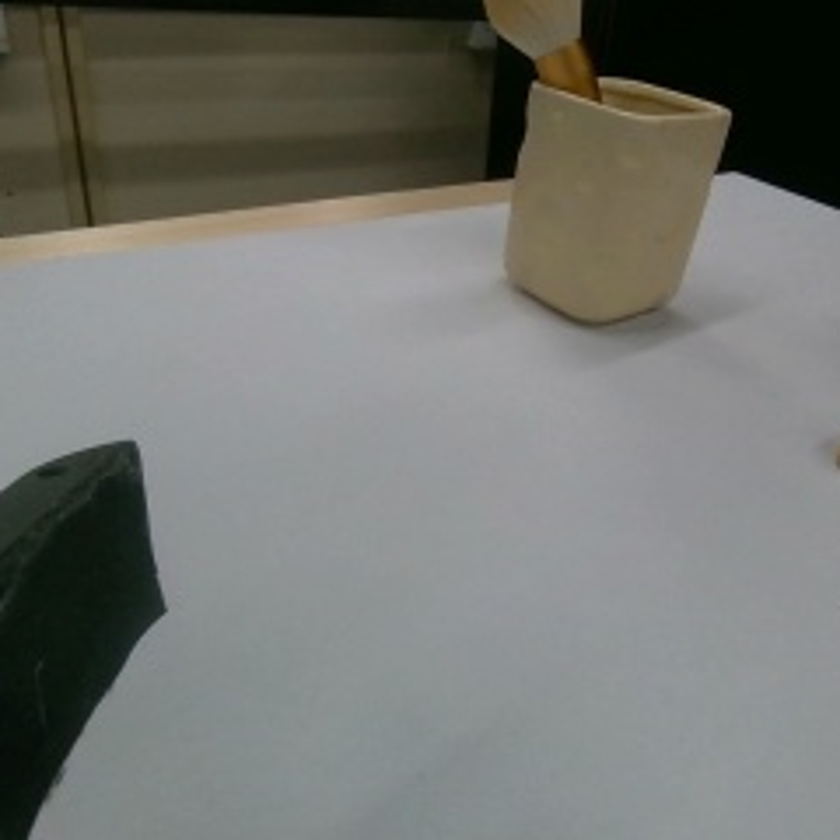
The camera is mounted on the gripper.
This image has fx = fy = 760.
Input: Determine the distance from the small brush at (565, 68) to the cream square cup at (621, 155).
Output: Straight line: 5.7cm.
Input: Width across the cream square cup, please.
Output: My estimate is 9.6cm.
